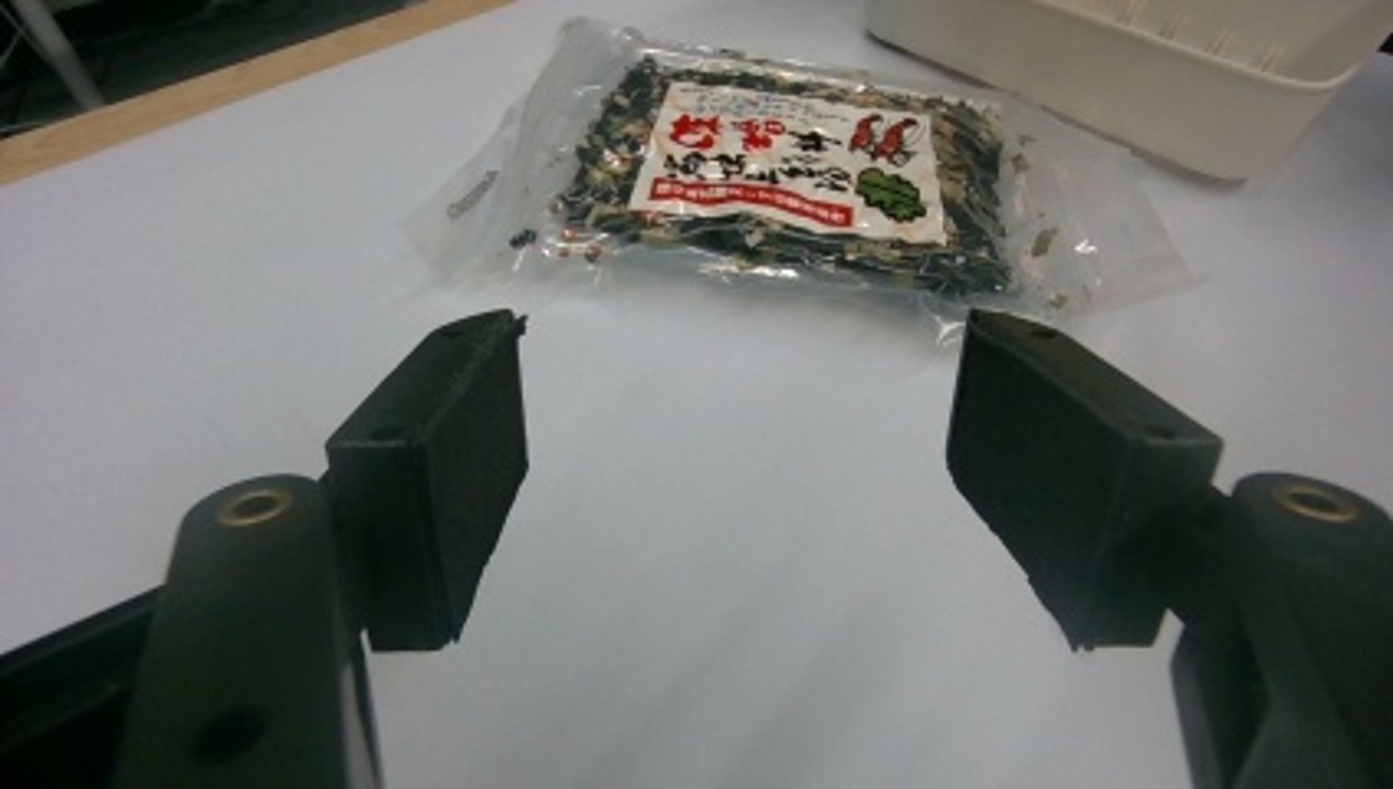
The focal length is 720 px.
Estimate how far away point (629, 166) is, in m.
0.285
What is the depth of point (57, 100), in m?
1.438
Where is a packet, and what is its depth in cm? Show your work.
Position in the image: (727, 166)
Edges: (494, 140), (1164, 234)
Size in the image = sqrt((1164 - 494)^2 + (234 - 140)^2) = 677 px
Real size: about 29.0 cm
Distance from the camera = focal length * real size / size in the image = 720 * 29.0 / 677 = 30.8 cm
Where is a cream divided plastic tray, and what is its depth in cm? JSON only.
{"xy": [1200, 77], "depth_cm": 29.6}
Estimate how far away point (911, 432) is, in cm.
22.8
